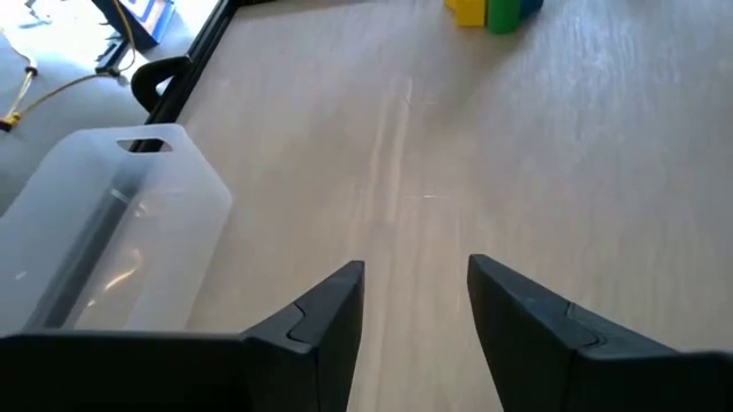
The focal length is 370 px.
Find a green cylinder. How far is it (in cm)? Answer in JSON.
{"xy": [502, 18], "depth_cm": 36.2}
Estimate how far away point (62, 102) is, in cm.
225.4
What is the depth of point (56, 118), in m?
2.177
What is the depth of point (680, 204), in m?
0.249
